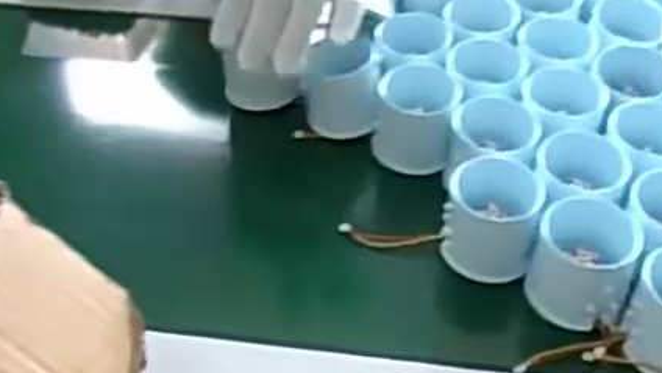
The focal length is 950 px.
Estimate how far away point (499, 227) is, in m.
0.530
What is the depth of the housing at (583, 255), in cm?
52.5
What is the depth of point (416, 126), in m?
0.605
